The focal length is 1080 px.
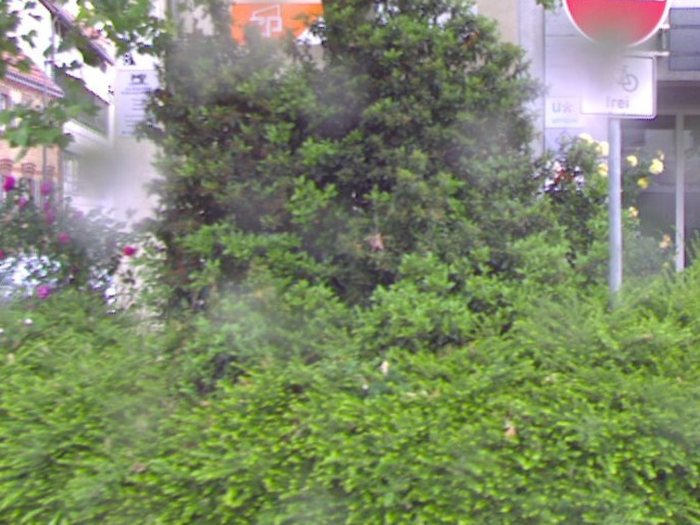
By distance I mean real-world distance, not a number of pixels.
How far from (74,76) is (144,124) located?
0.52 metres

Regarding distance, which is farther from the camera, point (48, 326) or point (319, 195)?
point (48, 326)

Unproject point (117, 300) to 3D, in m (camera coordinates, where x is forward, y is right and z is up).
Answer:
(6.68, -1.42, -0.22)

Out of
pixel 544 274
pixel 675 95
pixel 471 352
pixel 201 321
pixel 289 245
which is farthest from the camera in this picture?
pixel 675 95

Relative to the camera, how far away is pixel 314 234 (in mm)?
6608

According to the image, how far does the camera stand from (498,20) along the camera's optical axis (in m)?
6.25

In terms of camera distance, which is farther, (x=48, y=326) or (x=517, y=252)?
(x=48, y=326)

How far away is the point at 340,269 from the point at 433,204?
617 millimetres

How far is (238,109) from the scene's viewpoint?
6.23m

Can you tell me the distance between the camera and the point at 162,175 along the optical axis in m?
6.29

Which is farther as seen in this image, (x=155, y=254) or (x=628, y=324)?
(x=155, y=254)

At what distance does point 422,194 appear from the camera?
556 centimetres

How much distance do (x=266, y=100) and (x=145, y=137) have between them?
3.18 ft

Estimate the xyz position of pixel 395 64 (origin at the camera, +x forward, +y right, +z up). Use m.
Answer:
(6.14, 0.26, 1.09)

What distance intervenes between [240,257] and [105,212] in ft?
7.62

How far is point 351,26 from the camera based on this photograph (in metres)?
6.39

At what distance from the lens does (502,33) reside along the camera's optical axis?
6303 mm

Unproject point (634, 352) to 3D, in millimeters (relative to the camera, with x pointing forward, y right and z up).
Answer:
(4936, 1308, -398)

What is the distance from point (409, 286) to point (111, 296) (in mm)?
2475

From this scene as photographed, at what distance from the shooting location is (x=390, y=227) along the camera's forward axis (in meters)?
5.76

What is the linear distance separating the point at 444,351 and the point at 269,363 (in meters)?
0.84

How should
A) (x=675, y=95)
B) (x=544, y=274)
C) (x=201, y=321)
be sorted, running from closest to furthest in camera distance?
(x=544, y=274) → (x=201, y=321) → (x=675, y=95)

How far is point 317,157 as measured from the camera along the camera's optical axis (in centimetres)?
620
